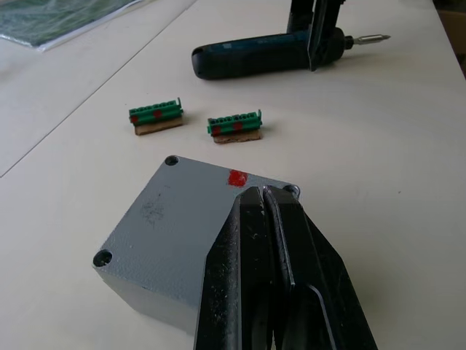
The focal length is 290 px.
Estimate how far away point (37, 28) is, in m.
0.380
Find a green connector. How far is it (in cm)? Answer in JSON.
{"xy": [165, 111], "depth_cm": 25.2}
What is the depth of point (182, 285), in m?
0.112
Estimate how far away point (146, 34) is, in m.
0.390
